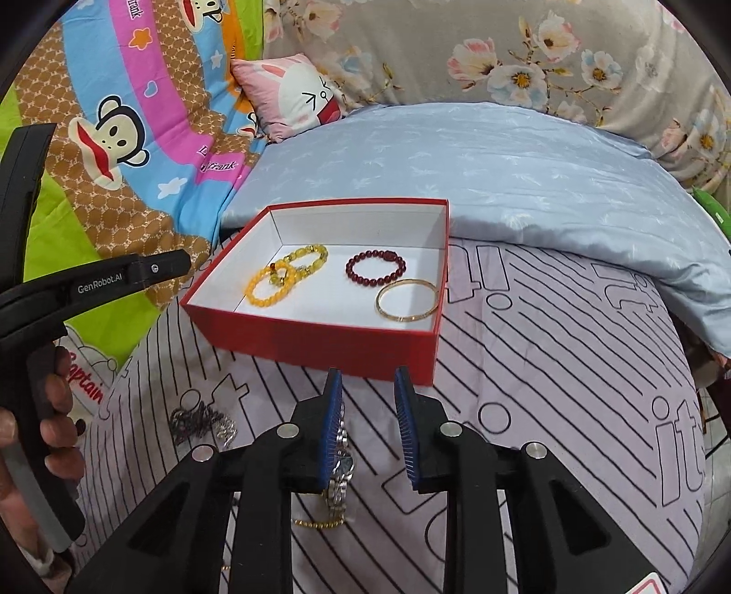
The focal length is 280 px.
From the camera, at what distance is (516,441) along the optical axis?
6.48 inches

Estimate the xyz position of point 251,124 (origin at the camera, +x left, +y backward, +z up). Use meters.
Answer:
(0.329, -0.638, 0.523)

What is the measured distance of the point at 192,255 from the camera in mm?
397

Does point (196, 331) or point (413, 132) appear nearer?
point (196, 331)

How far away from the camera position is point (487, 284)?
27.3 centimetres

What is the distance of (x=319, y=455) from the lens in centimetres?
7.0

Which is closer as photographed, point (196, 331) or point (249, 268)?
point (196, 331)

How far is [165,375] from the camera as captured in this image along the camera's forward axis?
247mm

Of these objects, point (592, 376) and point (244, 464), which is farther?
point (592, 376)

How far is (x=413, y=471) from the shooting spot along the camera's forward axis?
0.209ft

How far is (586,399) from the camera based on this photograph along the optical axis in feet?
0.555

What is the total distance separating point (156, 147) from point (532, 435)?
2.427 feet

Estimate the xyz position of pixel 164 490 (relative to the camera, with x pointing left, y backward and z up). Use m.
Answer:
(0.051, -0.046, -0.046)

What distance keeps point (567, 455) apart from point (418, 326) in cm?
17.0

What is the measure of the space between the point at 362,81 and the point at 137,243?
3.119 feet

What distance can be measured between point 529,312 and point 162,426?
37.2 cm

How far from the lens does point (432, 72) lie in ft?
2.361
